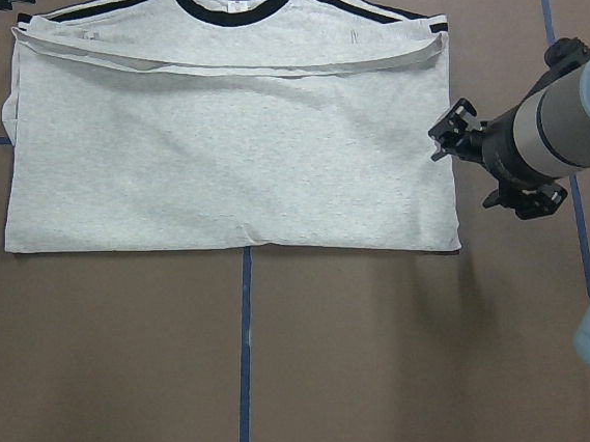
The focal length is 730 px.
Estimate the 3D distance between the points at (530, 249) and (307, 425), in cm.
33.5
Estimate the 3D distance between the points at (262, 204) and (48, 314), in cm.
27.6
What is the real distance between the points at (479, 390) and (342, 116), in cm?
36.2
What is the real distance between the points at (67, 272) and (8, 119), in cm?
20.7
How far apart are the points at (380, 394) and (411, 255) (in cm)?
16.8
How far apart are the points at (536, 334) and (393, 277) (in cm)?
17.1
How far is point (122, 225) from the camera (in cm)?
85.0
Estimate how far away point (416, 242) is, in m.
0.848
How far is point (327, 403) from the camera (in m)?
0.790
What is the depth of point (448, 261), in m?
0.849
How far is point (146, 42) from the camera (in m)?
0.931
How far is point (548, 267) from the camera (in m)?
0.848
